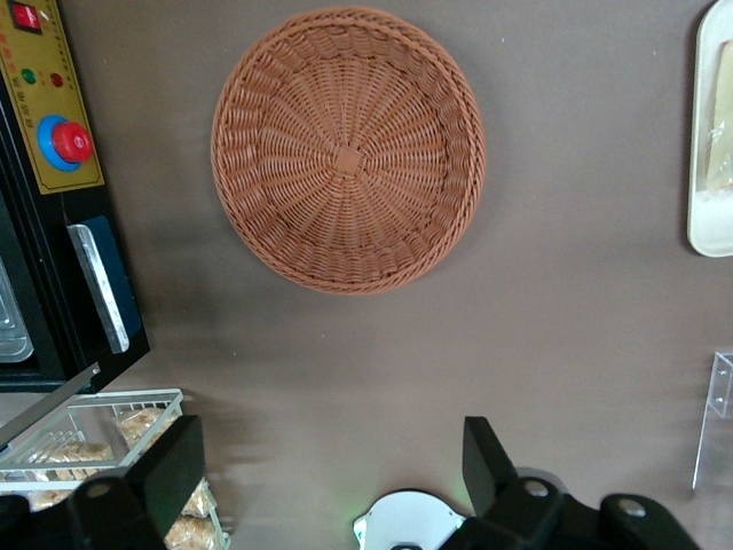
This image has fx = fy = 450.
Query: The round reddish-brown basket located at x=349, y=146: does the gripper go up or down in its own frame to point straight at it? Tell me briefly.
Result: It's up in the gripper's frame.
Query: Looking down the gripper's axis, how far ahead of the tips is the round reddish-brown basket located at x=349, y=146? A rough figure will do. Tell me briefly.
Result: Still 362 millimetres.
